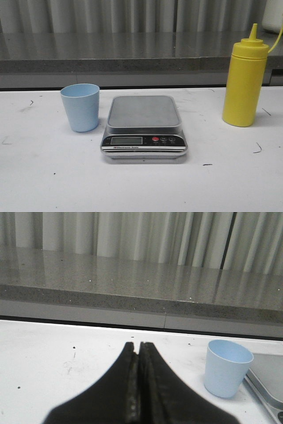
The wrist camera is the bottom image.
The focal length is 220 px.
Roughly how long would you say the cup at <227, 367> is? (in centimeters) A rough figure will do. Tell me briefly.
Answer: It's 10 cm long.
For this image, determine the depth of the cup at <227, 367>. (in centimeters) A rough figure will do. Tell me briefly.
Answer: The camera is 36 cm from the cup at <227, 367>.
